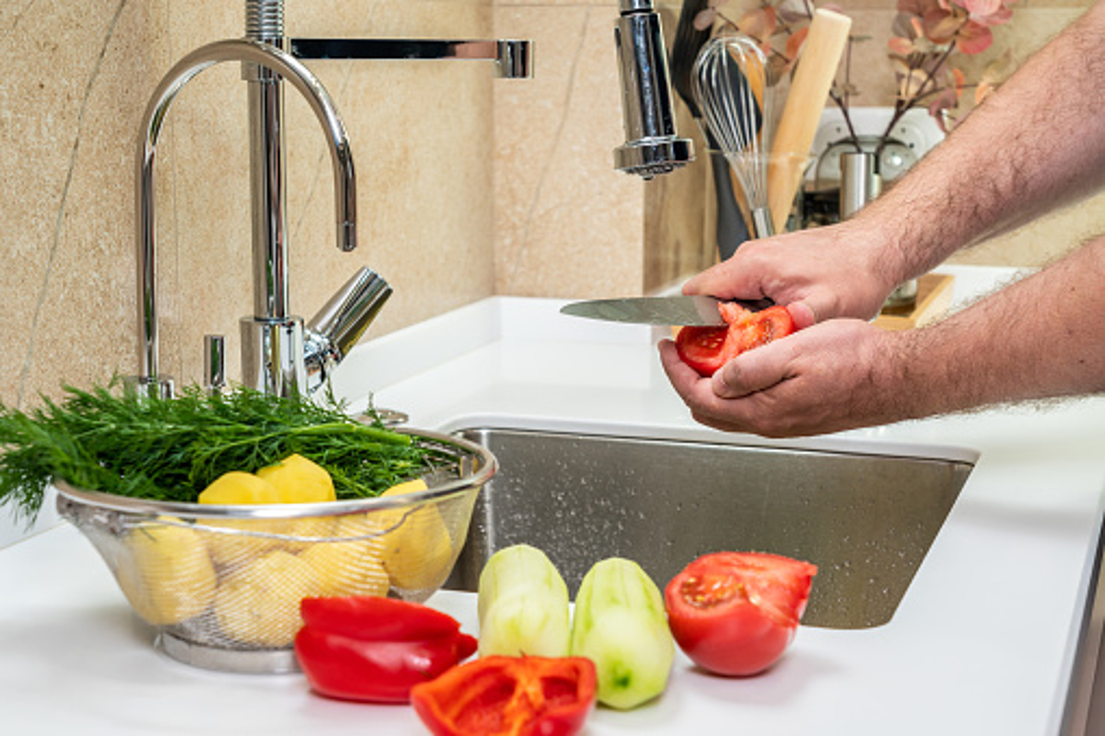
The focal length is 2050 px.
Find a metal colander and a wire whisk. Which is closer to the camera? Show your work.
Metal colander: pixel (274, 556), depth ≈ 94.9 cm
Wire whisk: pixel (741, 113), depth ≈ 203.1 cm
Depths: 94.9 < 203.1
Answer: metal colander
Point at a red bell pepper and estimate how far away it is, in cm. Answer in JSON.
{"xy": [376, 648], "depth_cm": 93.3}
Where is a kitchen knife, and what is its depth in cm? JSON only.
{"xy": [661, 311], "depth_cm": 136.2}
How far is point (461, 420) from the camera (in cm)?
159.4
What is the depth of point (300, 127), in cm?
158.0
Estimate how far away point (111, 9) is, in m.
1.277
